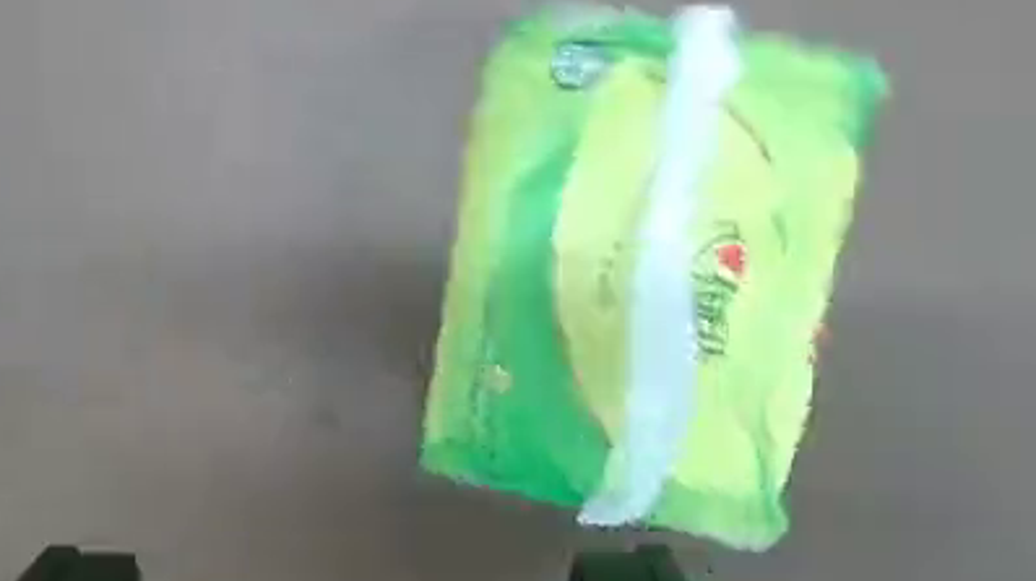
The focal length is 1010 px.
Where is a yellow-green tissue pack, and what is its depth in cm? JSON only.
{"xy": [662, 168], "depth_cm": 23.6}
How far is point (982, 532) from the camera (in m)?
0.31
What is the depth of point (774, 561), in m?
0.32
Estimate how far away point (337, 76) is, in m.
0.31
